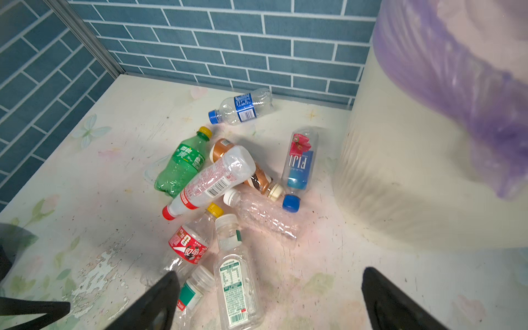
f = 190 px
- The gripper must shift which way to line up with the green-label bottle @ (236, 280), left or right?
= left
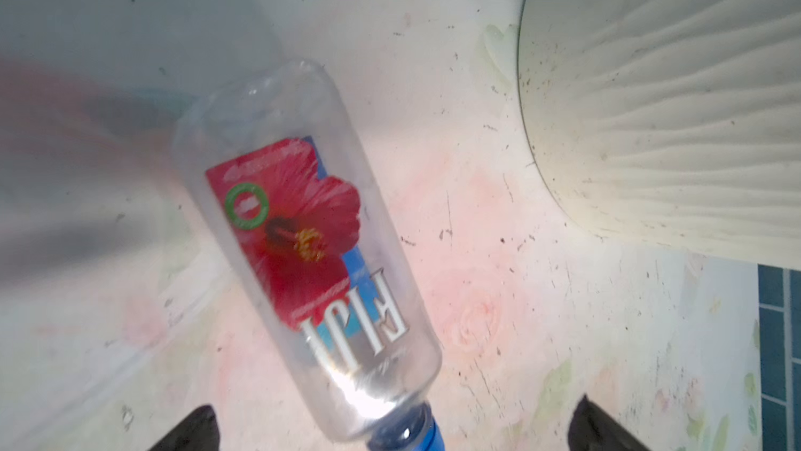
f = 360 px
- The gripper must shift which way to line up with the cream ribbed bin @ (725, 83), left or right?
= right
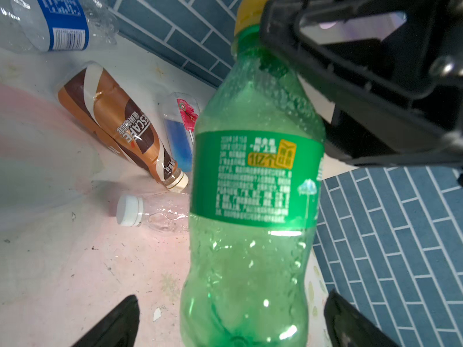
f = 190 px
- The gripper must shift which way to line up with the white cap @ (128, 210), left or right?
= left
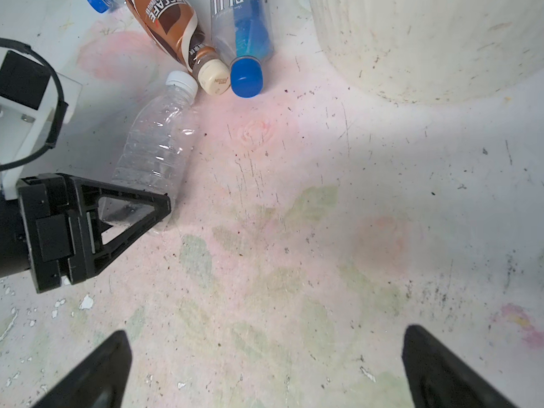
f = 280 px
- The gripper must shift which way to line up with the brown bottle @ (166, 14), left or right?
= left
